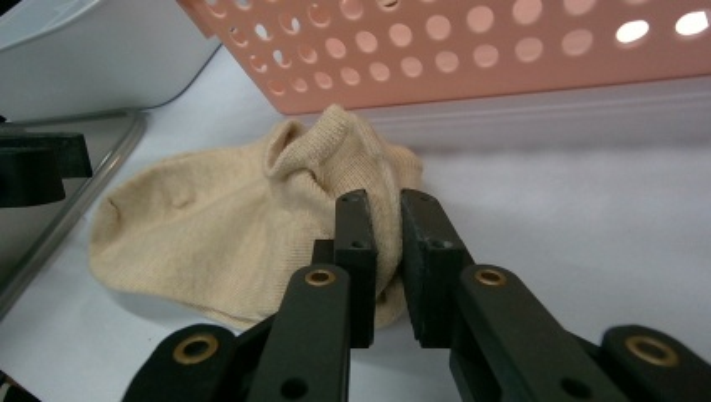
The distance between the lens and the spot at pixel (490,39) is 13.2 cm.
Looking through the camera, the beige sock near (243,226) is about 15.3 cm away.
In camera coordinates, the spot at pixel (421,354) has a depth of 10.9 cm.
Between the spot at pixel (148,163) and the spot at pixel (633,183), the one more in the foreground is the spot at pixel (633,183).
